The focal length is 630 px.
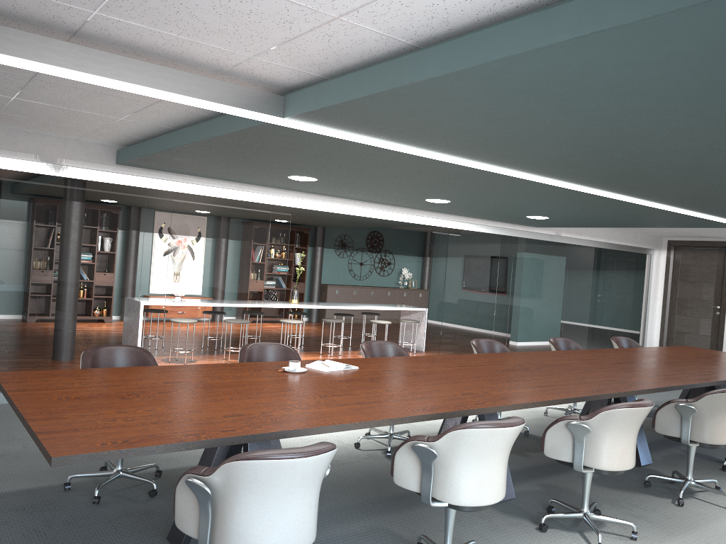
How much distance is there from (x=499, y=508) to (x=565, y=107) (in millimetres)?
2321

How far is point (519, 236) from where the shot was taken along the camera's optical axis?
8743 mm

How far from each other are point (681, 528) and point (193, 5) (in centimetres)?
362

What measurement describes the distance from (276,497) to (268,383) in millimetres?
1255

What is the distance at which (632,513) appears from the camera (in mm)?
3720

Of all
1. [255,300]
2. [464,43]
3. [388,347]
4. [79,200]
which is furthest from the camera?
[255,300]

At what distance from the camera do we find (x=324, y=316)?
44.2ft

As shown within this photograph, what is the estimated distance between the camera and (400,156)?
3914 millimetres

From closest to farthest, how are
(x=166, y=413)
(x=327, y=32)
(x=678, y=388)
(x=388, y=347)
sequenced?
(x=327, y=32) → (x=166, y=413) → (x=678, y=388) → (x=388, y=347)

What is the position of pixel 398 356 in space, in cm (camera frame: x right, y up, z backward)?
(27, -66, -486)

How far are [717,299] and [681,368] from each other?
20.0 feet

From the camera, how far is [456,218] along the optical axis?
7.90m

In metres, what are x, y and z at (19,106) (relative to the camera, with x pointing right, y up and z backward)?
(-2.22, 1.07, -4.06)

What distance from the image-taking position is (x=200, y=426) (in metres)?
2.33

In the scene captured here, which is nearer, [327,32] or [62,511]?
[327,32]

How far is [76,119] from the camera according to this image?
434cm

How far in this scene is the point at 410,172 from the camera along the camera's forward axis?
4536 mm

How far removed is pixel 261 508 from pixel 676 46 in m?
1.83

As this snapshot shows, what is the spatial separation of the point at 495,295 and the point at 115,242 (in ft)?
16.5

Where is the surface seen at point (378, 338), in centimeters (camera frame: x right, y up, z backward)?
(29, -121, -1136)

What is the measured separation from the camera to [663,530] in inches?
137

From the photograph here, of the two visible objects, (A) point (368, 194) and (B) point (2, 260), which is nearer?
(B) point (2, 260)

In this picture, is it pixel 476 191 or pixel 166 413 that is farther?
pixel 476 191
